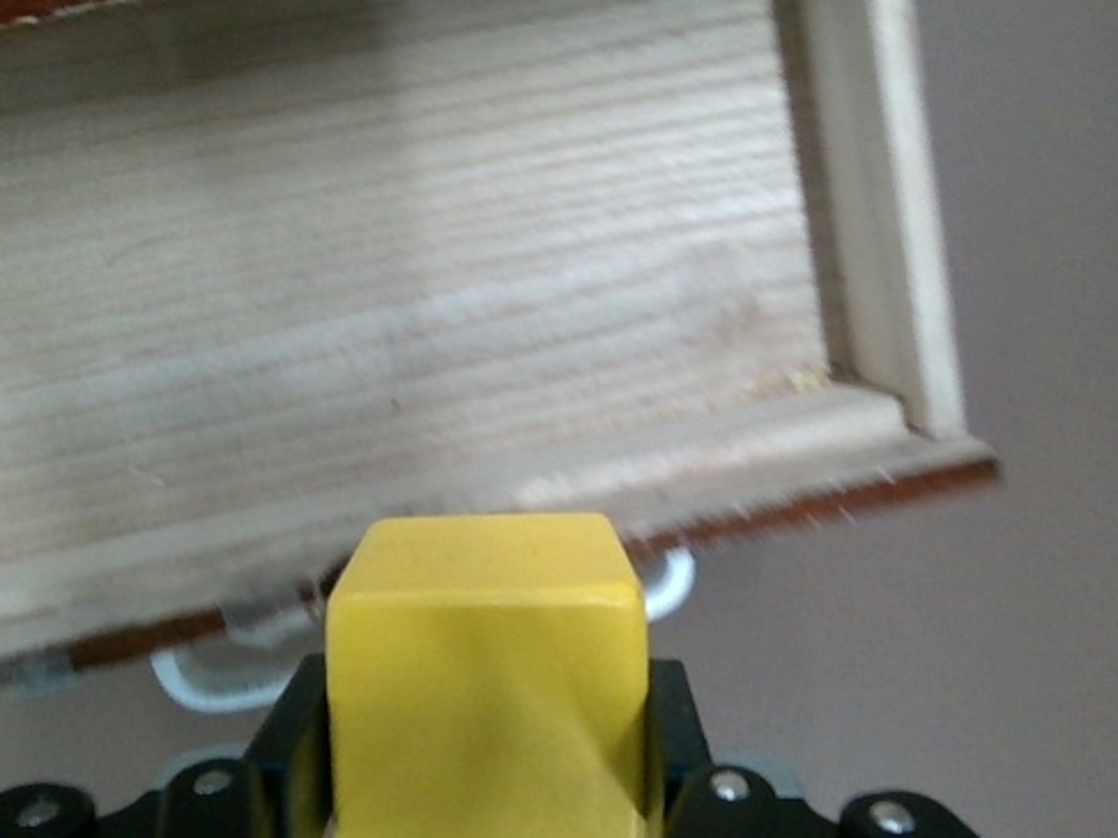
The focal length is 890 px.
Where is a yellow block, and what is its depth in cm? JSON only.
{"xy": [488, 638], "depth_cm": 13.9}
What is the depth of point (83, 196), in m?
0.27
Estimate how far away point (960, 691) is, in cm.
43.0
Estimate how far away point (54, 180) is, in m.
0.27
